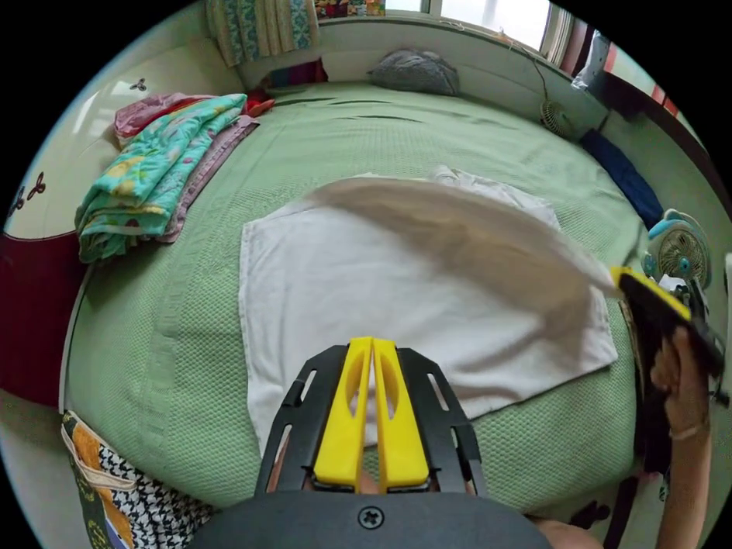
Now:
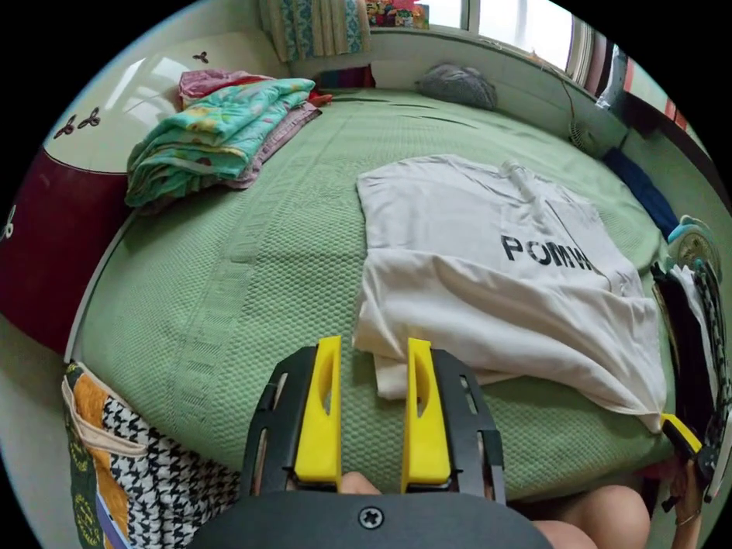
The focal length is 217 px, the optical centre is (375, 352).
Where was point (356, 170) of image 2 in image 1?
[263, 211]
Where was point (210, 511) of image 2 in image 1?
[193, 523]
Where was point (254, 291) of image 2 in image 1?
[180, 366]
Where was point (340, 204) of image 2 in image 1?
[238, 267]
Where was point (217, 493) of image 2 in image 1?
[196, 508]
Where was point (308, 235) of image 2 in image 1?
[211, 309]
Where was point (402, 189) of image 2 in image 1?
[291, 242]
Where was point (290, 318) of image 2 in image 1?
[205, 392]
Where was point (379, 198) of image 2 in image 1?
[268, 259]
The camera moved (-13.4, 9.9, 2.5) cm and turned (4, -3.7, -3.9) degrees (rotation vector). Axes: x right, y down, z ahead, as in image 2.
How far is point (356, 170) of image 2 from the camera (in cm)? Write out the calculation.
Match in image 1: (263, 211)
Lens distortion: too large to triangulate
Estimated depth ~ 32.5 cm
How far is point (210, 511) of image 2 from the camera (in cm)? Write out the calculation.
Match in image 1: (193, 523)
Lens distortion: too large to triangulate
Estimated depth ~ 28.6 cm
